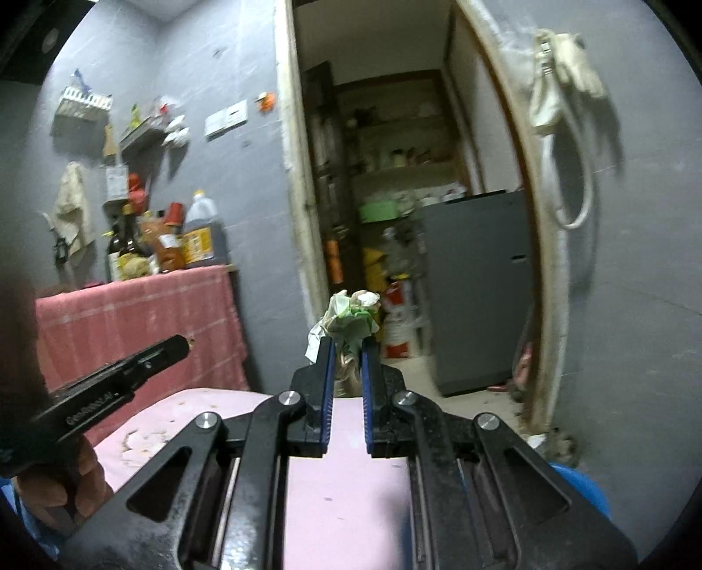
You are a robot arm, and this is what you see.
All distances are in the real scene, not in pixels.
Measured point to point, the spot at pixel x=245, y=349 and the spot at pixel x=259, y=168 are 55 centimeters apart.
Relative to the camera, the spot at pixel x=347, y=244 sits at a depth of 153 centimeters.
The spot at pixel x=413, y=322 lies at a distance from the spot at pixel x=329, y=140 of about 123 centimeters.
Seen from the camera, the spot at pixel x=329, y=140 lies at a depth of 149 centimeters.
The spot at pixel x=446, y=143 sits 176 centimeters from the camera.
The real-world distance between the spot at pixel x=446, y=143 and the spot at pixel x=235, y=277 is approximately 179 centimeters.
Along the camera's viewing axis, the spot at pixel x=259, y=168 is 74 centimeters out.
